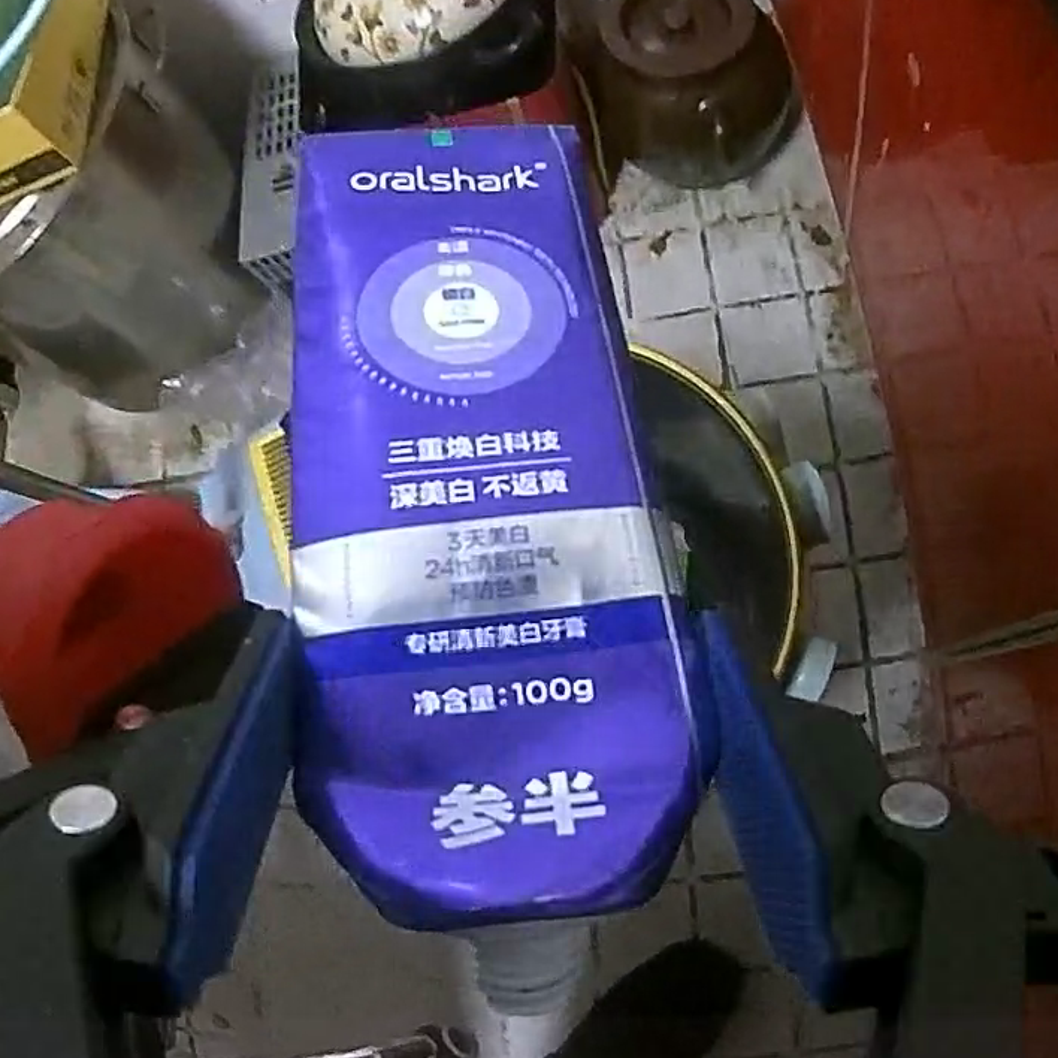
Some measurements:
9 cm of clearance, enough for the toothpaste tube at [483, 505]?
yes
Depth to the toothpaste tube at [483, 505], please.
I'd estimate 11.5 cm.
